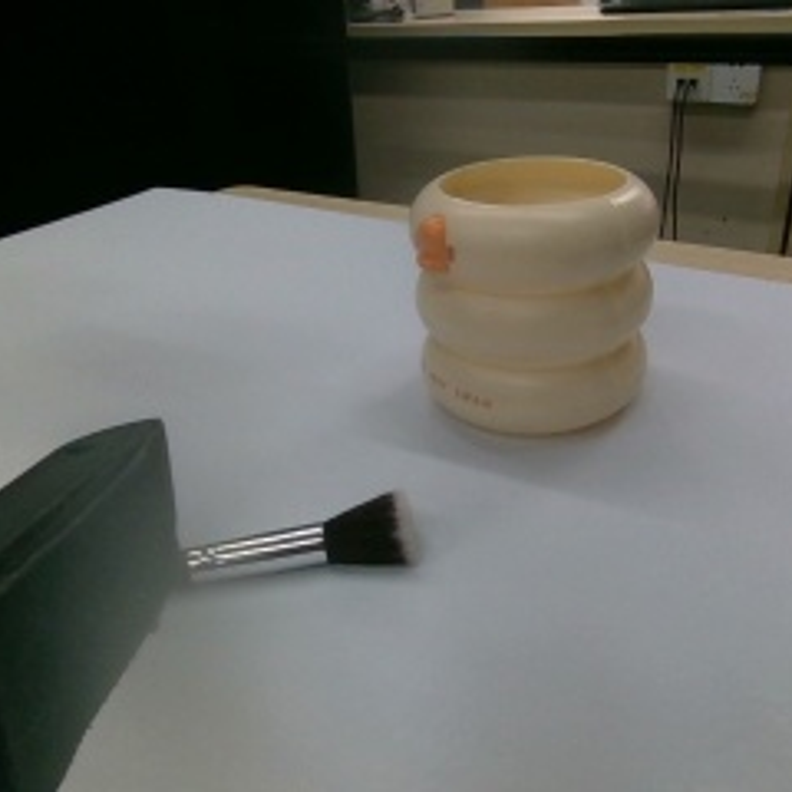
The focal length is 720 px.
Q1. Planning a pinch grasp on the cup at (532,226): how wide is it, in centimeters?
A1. 9.6 cm.

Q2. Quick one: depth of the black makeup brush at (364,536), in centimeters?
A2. 24.0 cm.

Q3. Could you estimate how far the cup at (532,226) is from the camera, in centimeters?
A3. 25.6 cm.

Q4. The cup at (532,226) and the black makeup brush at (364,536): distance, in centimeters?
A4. 12.4 cm.

